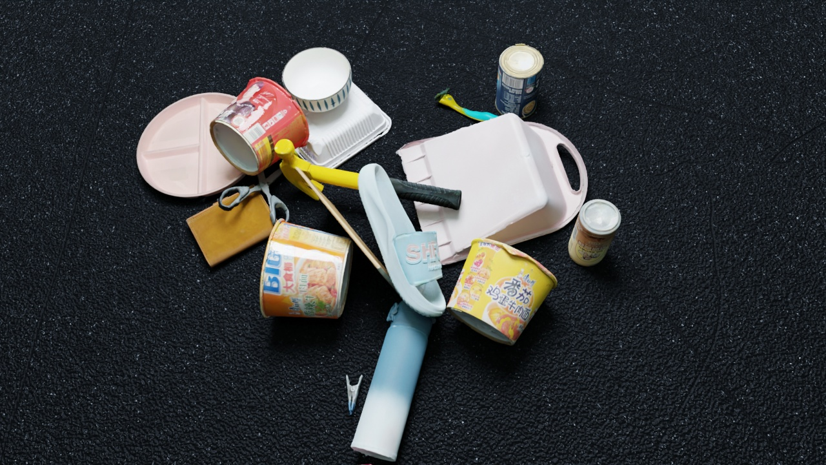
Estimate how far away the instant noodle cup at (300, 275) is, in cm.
88.4
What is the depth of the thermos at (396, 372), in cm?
83.9
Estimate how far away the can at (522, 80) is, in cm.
103.9
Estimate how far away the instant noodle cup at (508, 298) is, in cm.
85.3
